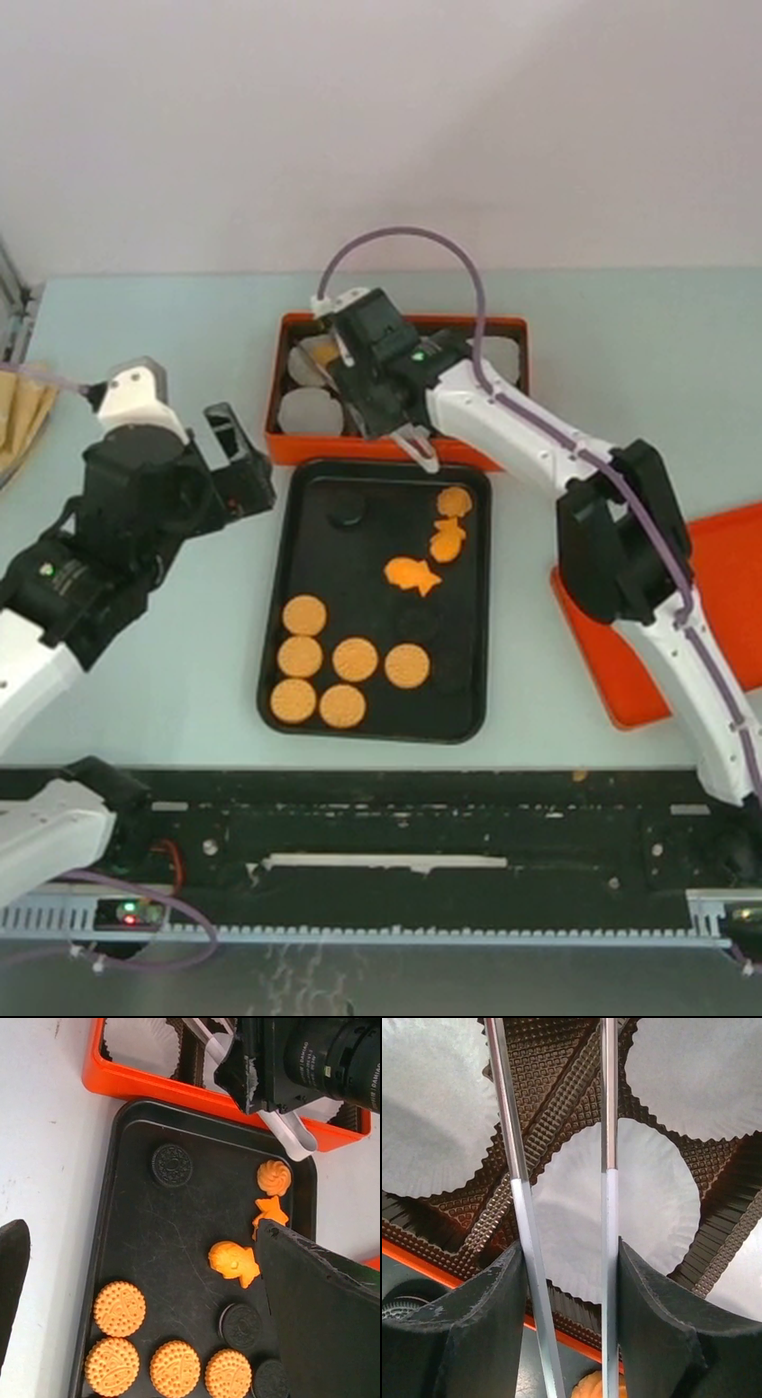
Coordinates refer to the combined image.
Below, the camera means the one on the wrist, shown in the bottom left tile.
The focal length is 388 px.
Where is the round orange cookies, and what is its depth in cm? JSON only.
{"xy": [120, 1308], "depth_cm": 34.6}
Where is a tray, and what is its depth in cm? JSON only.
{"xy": [172, 1227], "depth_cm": 39.0}
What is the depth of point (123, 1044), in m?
0.397
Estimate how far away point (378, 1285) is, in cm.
8.3
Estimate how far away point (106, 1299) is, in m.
0.343
